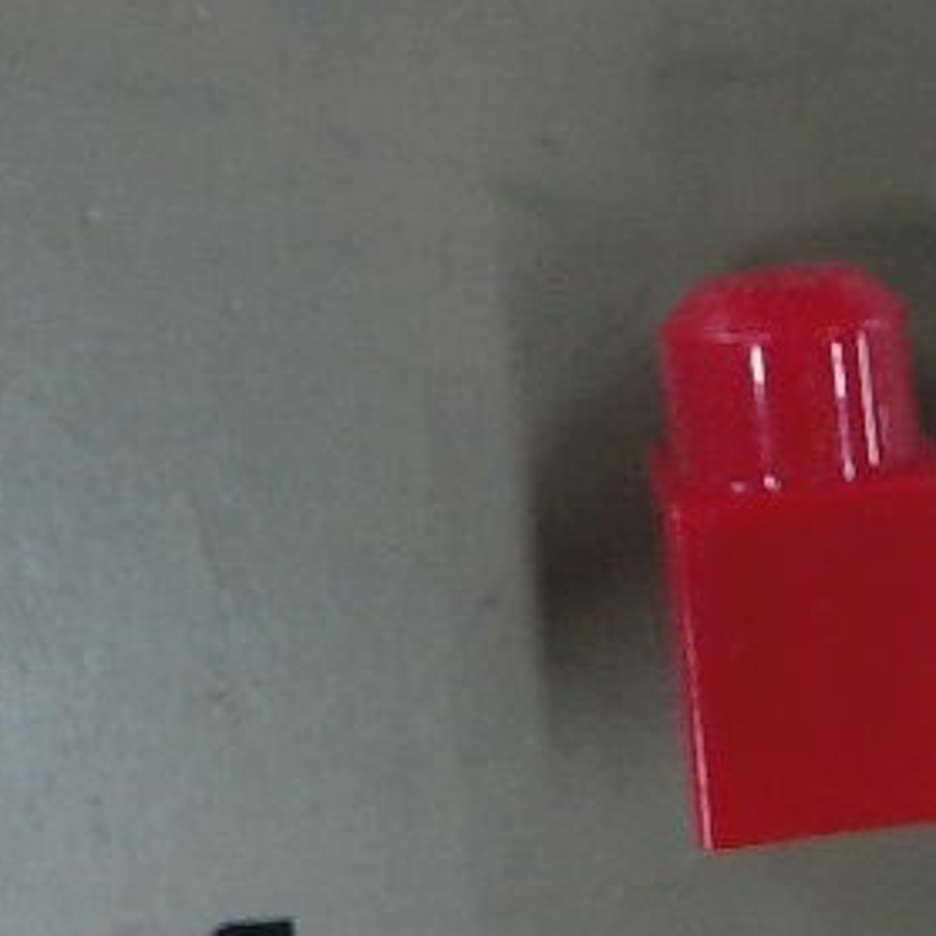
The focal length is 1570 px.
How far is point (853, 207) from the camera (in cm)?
18.3
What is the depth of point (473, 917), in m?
0.196
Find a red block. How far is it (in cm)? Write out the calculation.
Location: (816, 516)
Opposite edges: (788, 271), (853, 830)
Size in the image = sqrt((853 - 788)^2 + (830 - 271)^2) = 563 px
Actual size: about 5.9 cm
Depth = focal length * actual size / size in the image = 1570 * 5.9 / 563 = 16.5 cm
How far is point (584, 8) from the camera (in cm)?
17.8
